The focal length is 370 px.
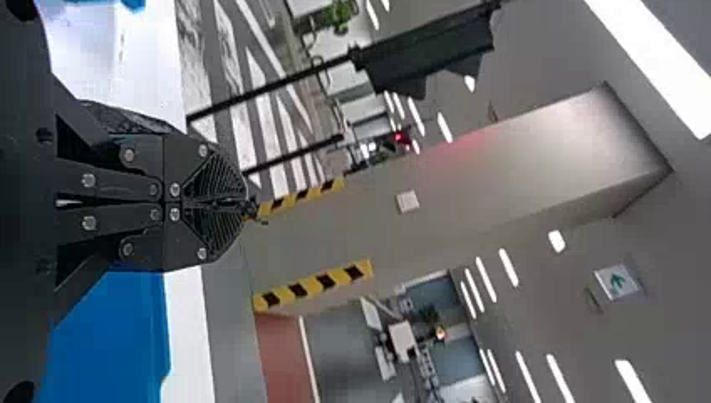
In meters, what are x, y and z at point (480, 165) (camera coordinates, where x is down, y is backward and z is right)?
(-0.227, -2.404, 0.787)

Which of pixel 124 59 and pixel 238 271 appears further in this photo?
pixel 238 271

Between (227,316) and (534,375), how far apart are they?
733.8 centimetres

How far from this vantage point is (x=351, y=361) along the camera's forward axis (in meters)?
4.514

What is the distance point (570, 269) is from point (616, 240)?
1.104m

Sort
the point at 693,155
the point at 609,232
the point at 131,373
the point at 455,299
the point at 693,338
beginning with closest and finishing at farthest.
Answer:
the point at 131,373 < the point at 693,155 < the point at 693,338 < the point at 609,232 < the point at 455,299

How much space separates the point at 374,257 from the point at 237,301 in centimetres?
87.8

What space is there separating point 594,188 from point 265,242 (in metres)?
2.121

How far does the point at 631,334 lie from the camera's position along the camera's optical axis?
10.622 ft

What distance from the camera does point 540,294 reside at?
17.038 feet

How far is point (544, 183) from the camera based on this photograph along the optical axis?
226.5 cm

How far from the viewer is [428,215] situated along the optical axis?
234.2 cm

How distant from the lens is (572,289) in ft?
13.428

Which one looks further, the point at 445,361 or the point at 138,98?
the point at 445,361

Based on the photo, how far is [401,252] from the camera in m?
2.284

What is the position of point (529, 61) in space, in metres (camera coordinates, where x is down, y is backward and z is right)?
(-1.281, -3.349, 1.553)

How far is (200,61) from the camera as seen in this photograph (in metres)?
2.967

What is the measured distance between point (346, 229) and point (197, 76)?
5.471 feet

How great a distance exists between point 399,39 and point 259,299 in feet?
5.948

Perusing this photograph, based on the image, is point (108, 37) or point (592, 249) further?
point (592, 249)

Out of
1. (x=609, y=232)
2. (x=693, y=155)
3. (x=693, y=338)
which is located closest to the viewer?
(x=693, y=155)

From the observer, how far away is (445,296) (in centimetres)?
995.5

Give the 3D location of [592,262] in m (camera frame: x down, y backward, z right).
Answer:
(0.600, -3.442, 2.205)
